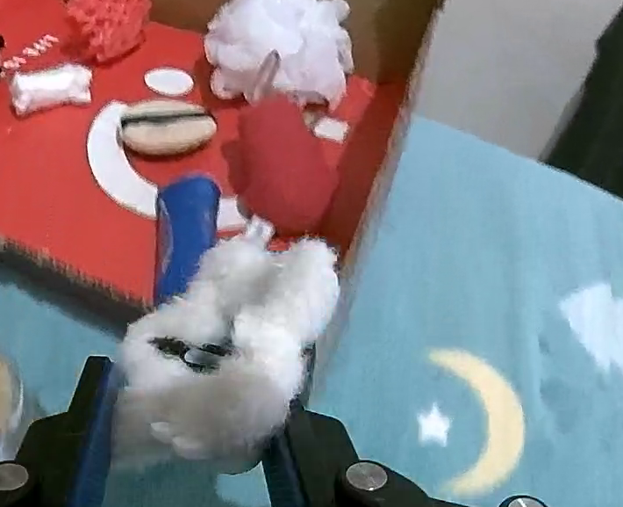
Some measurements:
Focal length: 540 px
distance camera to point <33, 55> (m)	0.340
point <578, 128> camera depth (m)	1.130
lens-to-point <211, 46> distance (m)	0.314
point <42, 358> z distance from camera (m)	0.192
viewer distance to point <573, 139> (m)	1.150
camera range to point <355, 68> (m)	0.370
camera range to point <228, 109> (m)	0.323
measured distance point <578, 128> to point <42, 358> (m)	1.236
